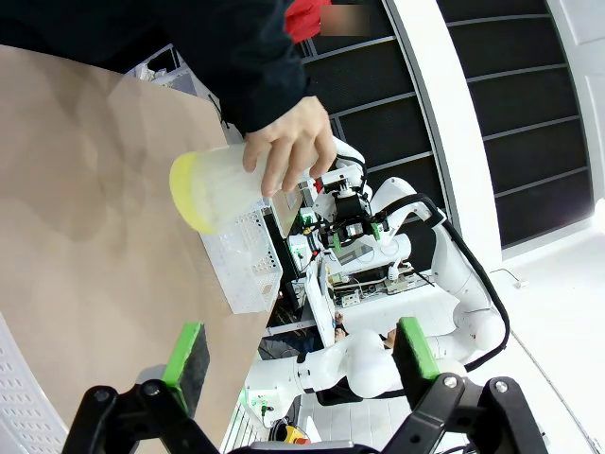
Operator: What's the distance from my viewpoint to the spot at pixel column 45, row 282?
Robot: 25 centimetres
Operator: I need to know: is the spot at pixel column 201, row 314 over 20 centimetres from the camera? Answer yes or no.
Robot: Yes
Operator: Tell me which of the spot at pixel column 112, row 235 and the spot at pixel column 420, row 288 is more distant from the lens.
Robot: The spot at pixel column 420, row 288
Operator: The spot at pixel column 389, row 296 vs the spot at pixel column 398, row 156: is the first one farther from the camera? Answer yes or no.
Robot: Yes
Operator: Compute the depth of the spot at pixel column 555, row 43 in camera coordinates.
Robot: 318 centimetres
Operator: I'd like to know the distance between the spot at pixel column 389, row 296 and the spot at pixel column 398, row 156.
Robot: 197 centimetres
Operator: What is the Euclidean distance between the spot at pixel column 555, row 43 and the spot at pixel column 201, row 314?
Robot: 525 centimetres
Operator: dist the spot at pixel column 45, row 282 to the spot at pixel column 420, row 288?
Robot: 476 centimetres
